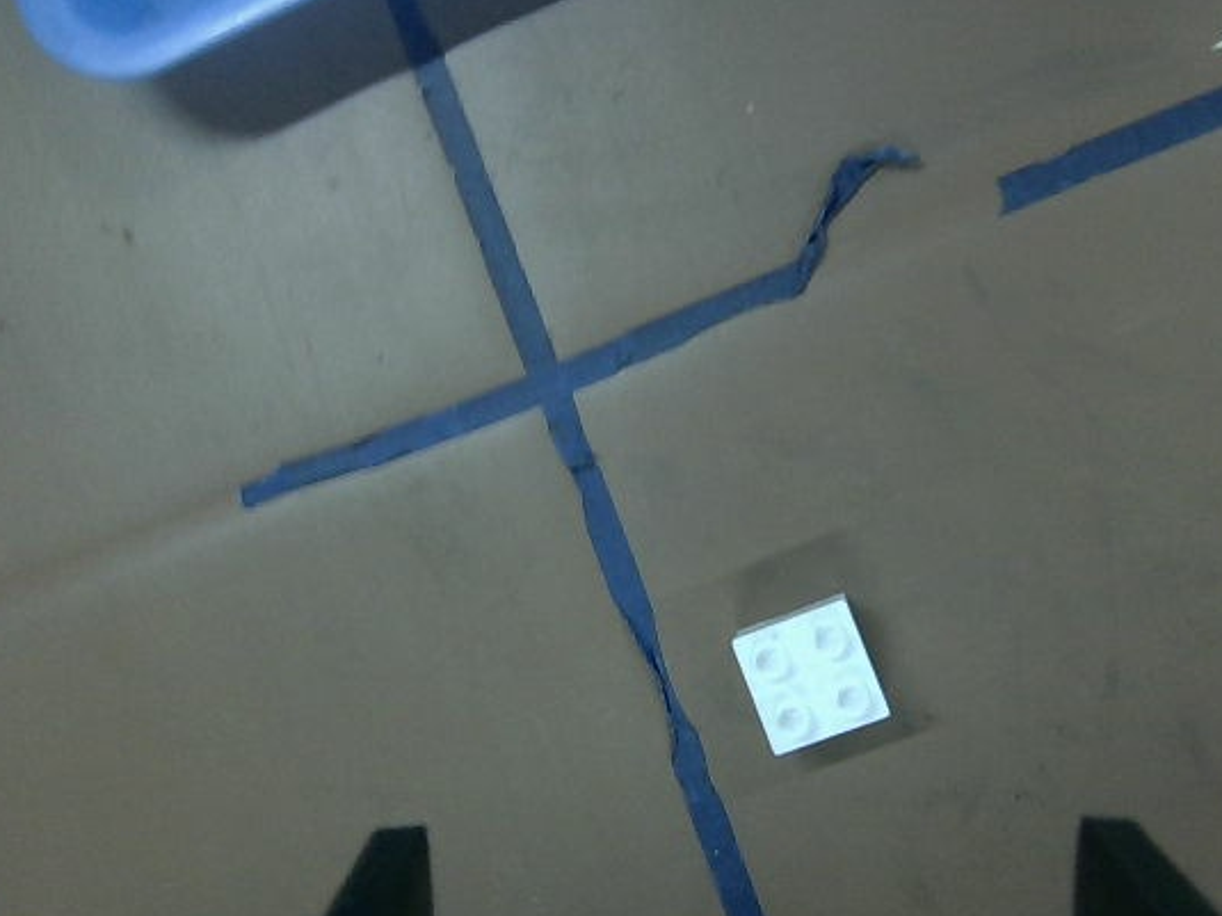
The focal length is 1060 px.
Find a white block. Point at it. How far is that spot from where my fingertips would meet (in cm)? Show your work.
Where the fingertips would meet: at (747, 848), depth ≈ 16.0 cm
White block: at (805, 661), depth ≈ 27.2 cm
Ahead = object depth − fingertip depth = 27.2 − 16.0 = 11.2 cm
Right of the fingertips ≈ 2.3 cm
Down from the fingertips ≈ -0.8 cm
Straight-line distance = √(ahead² + right² + down²) = √(11.2² + 2.3² + (-0.8)²) = 11.5 cm
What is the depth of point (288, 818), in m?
0.317
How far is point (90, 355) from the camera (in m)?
0.332
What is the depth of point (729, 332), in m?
0.297
